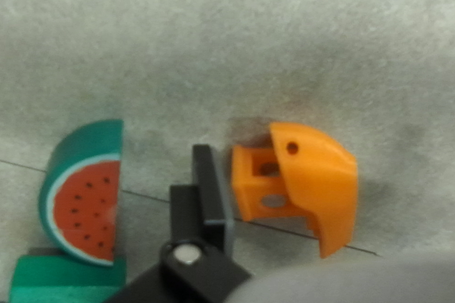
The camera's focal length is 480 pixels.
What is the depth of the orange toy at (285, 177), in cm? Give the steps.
Actual span: about 4.5 cm
Edges: (232, 152), (355, 210)
Span in pixels = sqrt((355 - 232)^2 + (210 - 152)^2) = 136 px
Depth = focal length * actual span / span in pixels = 480 * 4.5 / 136 = 15.9 cm
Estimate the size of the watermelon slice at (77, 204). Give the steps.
Actual span: about 4.7 cm
Edges: (74, 256), (84, 126)
Span in pixels = sqrt((84 - 74)^2 + (256 - 126)^2) = 130 px
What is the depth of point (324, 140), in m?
0.15
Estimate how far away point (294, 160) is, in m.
0.15
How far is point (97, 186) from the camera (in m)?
0.15
